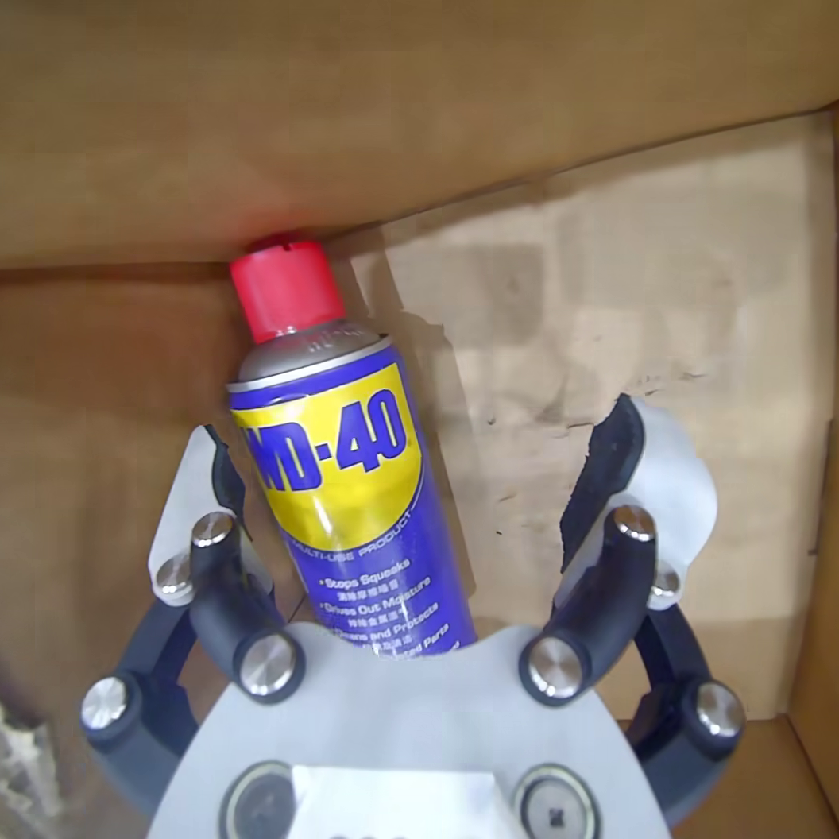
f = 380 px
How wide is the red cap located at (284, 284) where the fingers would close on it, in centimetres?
3.0 centimetres
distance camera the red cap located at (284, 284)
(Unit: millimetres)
119 millimetres
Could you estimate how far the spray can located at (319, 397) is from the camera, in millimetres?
112 millimetres
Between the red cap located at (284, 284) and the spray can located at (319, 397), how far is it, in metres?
0.039 metres
